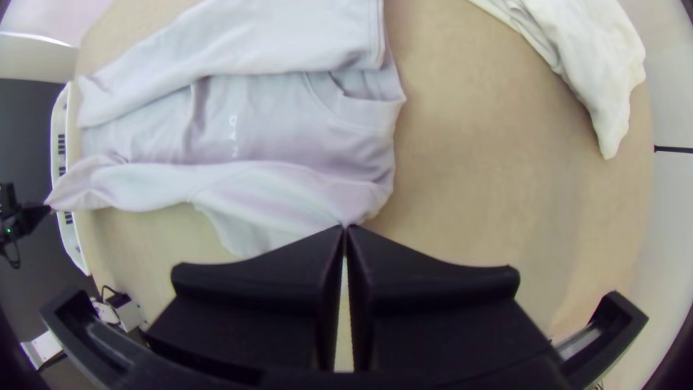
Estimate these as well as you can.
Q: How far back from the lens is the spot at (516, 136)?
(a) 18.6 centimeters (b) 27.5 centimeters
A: a
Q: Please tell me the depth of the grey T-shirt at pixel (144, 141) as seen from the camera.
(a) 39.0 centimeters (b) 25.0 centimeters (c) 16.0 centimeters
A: b
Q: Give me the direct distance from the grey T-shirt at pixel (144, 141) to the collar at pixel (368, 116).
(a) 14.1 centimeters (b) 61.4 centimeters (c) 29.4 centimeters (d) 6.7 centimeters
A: c
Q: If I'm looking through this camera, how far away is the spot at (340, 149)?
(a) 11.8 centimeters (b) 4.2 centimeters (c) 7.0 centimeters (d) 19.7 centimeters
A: d
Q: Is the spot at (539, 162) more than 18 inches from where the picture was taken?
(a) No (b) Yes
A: a
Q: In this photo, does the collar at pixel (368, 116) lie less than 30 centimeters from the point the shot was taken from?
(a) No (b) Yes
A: b
